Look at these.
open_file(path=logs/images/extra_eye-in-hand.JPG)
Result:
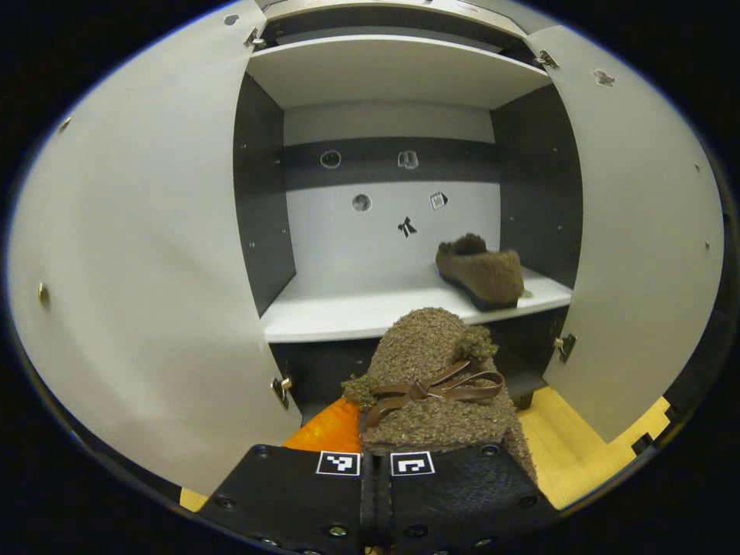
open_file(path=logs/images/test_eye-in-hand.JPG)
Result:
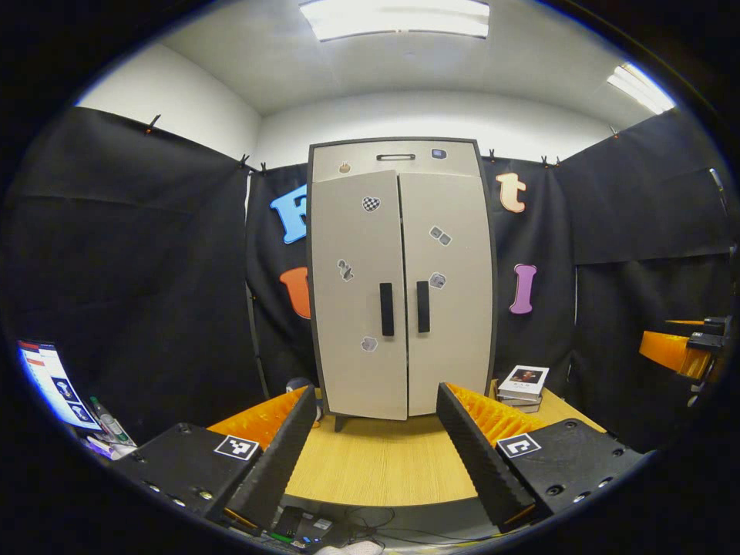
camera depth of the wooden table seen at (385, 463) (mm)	499
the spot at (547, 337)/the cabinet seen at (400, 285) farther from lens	spot at (547, 337)
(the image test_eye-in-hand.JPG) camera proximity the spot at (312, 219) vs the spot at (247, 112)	spot at (312, 219)
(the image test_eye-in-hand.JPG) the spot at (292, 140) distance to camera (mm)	1539
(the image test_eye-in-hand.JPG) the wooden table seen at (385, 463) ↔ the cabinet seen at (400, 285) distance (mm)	570
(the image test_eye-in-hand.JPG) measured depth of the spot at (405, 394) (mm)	547
